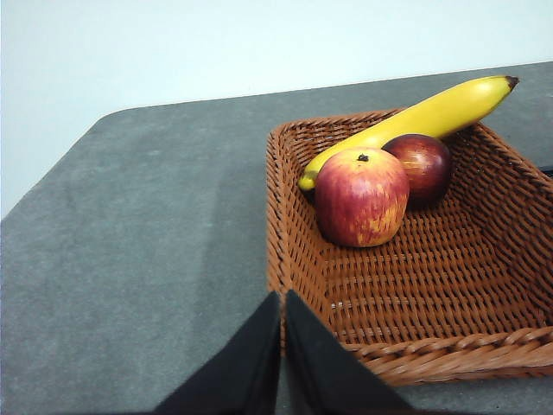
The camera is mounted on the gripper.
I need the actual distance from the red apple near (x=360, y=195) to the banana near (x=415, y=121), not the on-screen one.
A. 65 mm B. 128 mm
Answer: B
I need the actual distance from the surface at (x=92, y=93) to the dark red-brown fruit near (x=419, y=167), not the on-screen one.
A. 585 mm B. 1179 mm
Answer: A
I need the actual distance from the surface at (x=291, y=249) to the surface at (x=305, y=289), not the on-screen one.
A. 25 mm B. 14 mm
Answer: A
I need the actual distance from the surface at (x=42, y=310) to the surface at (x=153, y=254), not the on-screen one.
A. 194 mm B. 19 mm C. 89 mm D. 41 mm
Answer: C
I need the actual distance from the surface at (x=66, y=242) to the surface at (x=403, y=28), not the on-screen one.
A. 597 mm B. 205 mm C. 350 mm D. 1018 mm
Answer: A
